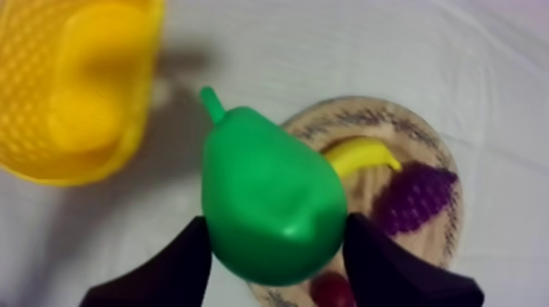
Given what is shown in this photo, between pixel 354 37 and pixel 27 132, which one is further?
pixel 354 37

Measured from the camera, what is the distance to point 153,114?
1.168ft

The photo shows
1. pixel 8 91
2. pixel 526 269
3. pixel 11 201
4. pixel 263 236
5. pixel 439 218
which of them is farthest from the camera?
pixel 526 269

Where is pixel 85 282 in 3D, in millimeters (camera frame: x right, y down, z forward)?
(-251, 169, 340)

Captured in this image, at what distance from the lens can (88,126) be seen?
0.336 metres

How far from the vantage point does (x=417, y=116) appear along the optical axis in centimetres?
39.5

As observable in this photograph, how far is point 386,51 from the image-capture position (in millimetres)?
401

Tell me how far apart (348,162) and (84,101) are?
12.82 inches

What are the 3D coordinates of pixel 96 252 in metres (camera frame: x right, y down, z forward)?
(-0.227, 0.124, 0.344)

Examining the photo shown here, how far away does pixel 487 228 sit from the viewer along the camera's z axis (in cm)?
43.9

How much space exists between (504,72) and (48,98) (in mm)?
714

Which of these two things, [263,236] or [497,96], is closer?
[263,236]

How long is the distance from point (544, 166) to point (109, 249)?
77.6 centimetres

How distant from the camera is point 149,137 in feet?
1.168

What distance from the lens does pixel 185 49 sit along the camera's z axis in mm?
360

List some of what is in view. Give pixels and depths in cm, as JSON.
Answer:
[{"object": "pear", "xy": [274, 204], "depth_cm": 11.9}]

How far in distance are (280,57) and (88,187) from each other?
0.290 meters

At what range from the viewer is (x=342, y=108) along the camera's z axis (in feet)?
1.243
